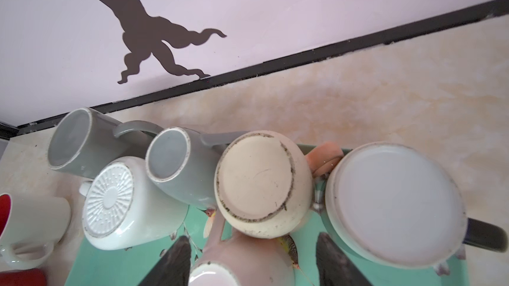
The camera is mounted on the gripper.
[request] What is the remaining forward travel for the fingers to reach the upside-down pink mug seen at (252, 266), in centimetres? No need to be exact. Write numbers in words.
[reply] three centimetres
[request] Estimate the sideways and vertical offset of the upside-down pink mug seen at (252, 266) from the gripper's line of sight. Report lengths in centimetres. No need to be exact. Write numbers in words.
[reply] zero centimetres to the left, seven centimetres down
